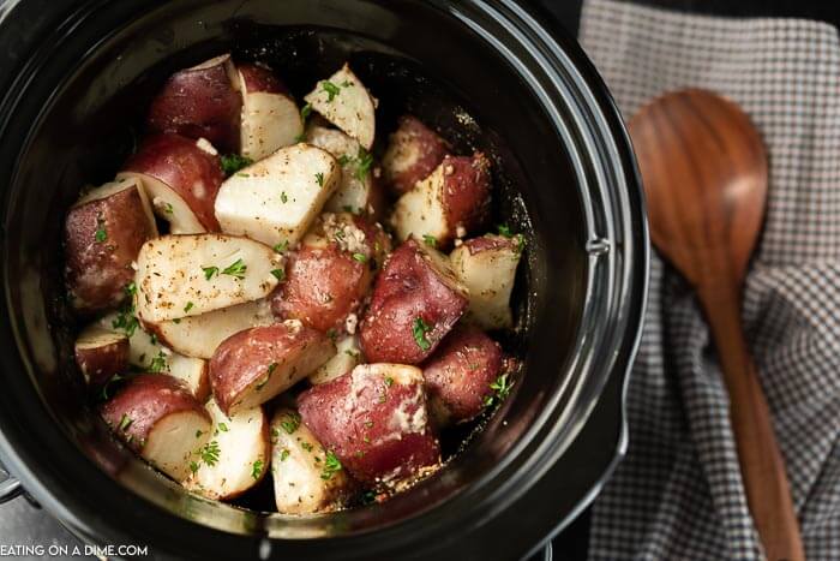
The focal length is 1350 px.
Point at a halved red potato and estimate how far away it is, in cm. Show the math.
Pixel: (202, 274)
Edge pixels: (137, 285), (281, 262)
Size in pixels = √((281 − 137)² + (285 − 262)²) = 146 px
Physical size ≈ 5.2 cm
Distance = focal length × physical size / size in pixels = 1350 × 5.2 / 146 = 48.1 cm
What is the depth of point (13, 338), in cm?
44.6
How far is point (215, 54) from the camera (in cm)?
50.1
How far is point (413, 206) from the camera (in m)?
0.51
